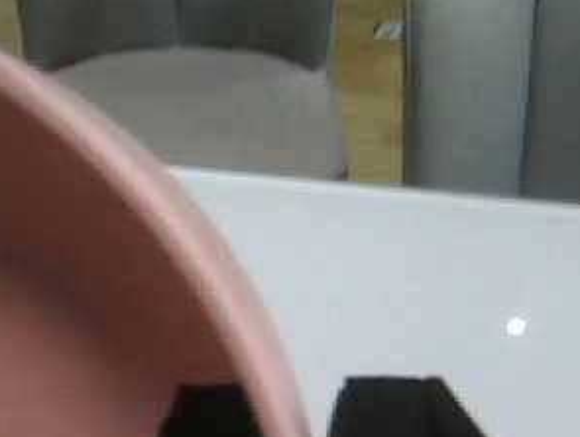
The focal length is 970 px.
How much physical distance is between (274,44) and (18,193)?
134.3cm

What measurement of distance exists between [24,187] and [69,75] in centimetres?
132.5

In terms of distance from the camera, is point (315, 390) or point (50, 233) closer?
point (50, 233)

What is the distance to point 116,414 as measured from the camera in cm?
13.9

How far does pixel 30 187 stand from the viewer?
0.128 meters

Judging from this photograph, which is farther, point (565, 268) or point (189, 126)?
point (189, 126)

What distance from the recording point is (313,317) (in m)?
0.476

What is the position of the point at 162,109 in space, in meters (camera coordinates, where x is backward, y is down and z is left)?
(-1.318, -0.149, 0.175)

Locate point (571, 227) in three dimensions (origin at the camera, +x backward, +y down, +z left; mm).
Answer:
(-538, 5, -156)

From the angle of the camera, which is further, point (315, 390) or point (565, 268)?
point (565, 268)

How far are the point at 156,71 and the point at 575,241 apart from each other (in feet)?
3.225

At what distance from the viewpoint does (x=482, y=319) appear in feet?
1.561

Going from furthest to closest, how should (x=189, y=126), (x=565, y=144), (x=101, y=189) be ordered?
(x=189, y=126) → (x=565, y=144) → (x=101, y=189)

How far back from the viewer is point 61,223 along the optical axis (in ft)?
0.424

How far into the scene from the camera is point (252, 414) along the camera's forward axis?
0.103 meters

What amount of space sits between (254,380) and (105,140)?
0.028 m

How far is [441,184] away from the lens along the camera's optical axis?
0.960 metres

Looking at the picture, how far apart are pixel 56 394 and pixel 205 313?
0.036 metres

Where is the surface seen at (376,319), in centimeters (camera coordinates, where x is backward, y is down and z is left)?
(-47.6, 5.0, -4.2)

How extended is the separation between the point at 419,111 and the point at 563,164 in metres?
0.185

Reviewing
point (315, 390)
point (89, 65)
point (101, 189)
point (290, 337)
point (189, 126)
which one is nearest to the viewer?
point (101, 189)

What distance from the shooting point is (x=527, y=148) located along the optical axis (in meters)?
0.997

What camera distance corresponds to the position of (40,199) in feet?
0.421
